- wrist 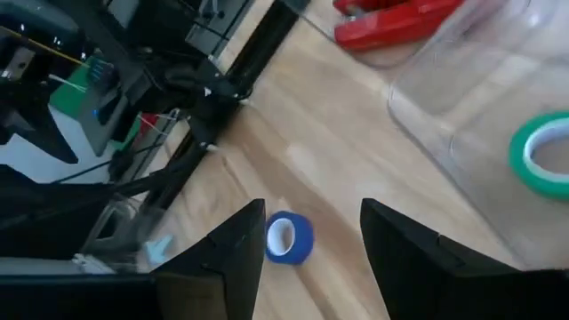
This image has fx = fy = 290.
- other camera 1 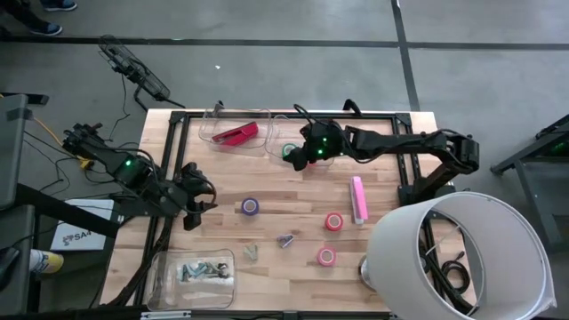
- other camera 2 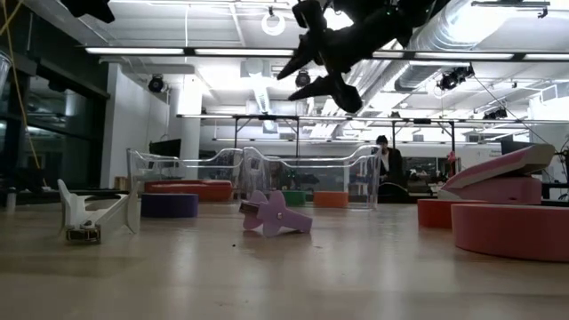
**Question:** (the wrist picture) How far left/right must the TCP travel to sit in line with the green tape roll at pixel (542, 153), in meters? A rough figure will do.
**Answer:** right: 0.18 m

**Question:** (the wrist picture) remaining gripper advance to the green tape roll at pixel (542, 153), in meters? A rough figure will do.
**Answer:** 0.11 m

